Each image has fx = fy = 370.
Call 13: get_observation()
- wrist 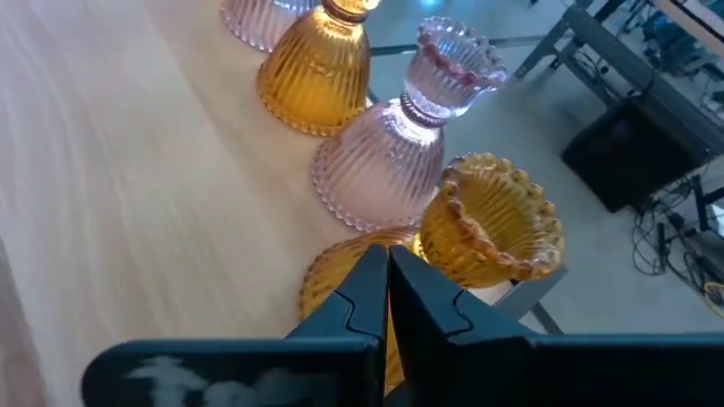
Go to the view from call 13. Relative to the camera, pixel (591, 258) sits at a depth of 184.4 cm.
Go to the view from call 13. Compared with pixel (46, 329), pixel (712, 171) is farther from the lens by 237.5 cm.
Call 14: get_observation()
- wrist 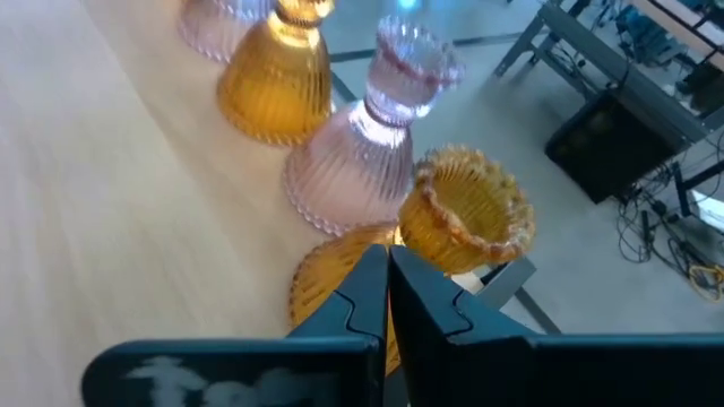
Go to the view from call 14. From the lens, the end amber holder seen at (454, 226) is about 10.2 cm away.
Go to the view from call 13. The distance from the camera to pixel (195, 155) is 17.5 cm.
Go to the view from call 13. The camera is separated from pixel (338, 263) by 15.7 cm.
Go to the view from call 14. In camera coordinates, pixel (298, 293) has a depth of 15.4 cm.
